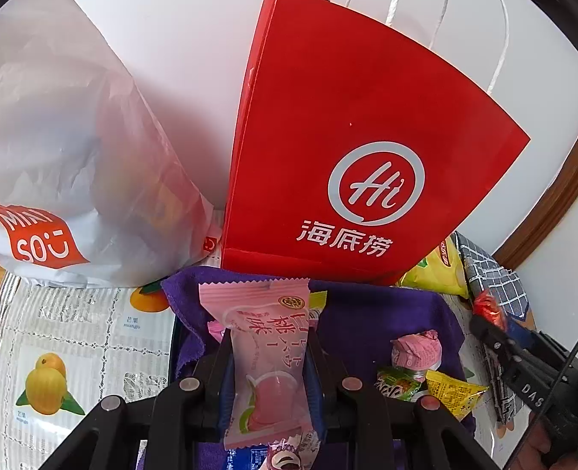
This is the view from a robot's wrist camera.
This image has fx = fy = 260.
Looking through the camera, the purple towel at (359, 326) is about 28.3 cm away.
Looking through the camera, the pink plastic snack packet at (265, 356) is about 9.3 cm away.
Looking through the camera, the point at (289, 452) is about 14.0 cm away.
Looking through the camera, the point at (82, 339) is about 17.9 cm away.
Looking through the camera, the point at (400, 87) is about 13.7 cm away.
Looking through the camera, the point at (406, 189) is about 20.2 cm away.
